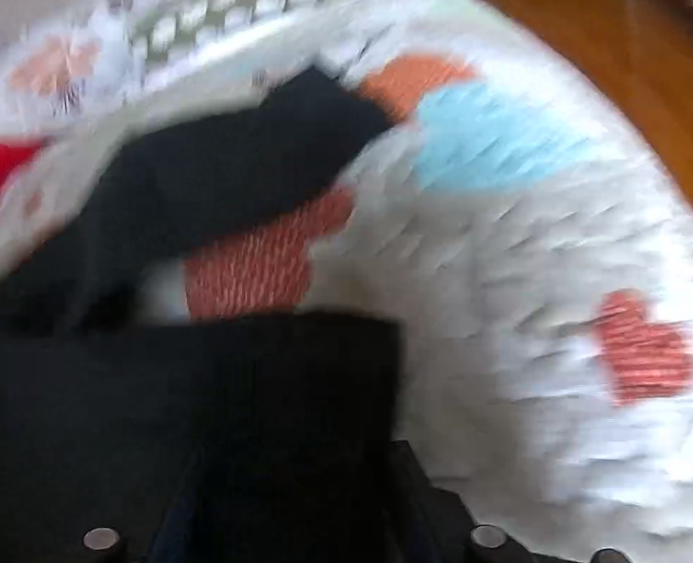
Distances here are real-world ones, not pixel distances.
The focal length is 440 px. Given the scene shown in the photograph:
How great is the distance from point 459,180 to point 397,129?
5.2 centimetres

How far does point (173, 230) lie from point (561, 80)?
253mm

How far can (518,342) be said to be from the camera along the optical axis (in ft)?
0.43

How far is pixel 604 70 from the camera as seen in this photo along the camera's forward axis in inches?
46.80

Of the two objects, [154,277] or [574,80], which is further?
[574,80]

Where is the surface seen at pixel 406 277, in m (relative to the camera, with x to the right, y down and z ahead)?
(0.022, -0.002, 0.161)

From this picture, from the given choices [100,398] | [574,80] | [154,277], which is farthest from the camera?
[574,80]

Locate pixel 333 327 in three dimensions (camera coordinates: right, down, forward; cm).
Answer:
(-0.4, 1.5, 14.6)

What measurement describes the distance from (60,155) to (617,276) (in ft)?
2.16

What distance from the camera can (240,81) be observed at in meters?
0.38

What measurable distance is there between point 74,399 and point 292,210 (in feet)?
0.42

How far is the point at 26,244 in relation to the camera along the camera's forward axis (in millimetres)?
371

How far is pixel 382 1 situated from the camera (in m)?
0.41

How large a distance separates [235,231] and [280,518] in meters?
0.13

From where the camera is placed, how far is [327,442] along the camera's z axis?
0.12m

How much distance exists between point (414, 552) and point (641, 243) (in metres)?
0.14

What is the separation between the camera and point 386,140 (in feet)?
0.70

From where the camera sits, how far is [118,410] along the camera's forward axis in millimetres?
140

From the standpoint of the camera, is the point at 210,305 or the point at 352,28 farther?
the point at 352,28

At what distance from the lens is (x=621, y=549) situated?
8.2cm

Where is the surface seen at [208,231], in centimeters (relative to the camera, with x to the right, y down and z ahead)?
(-6.3, -2.4, 19.7)

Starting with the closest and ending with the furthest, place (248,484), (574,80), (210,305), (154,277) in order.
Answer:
(248,484)
(210,305)
(154,277)
(574,80)
